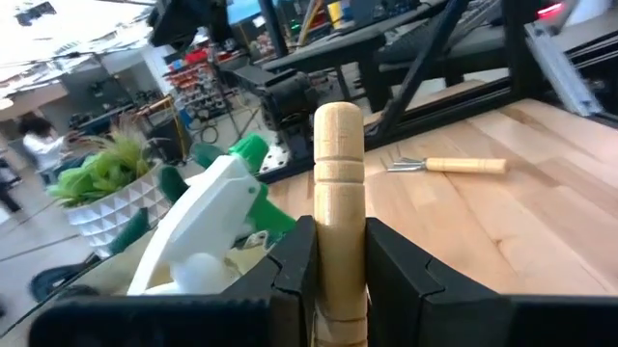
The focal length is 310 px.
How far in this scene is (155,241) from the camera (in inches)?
4.83

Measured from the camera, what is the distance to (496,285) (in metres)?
0.228

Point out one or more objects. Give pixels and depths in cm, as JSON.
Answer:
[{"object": "wooden handle", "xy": [337, 197], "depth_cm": 9.7}]

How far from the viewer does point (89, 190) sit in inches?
14.84

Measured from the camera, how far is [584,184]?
0.281 metres

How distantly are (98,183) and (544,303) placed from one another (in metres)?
0.443

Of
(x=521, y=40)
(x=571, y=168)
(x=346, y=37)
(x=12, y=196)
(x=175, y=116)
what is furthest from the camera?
(x=12, y=196)

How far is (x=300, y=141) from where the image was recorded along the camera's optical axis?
521 millimetres

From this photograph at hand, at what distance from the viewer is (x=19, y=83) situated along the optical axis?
4380mm

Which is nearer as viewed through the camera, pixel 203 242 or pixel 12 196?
pixel 203 242

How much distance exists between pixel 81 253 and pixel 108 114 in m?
1.584

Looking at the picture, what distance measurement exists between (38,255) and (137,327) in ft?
13.639

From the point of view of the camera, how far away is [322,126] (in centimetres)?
10.2

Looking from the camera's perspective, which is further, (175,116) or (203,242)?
(175,116)

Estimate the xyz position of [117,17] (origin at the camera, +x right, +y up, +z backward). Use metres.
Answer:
(-2.843, 2.323, -4.521)

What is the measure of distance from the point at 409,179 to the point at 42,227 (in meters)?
4.945

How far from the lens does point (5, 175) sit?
503.0cm

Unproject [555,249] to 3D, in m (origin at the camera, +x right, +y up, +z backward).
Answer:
(0.187, -0.056, -0.236)
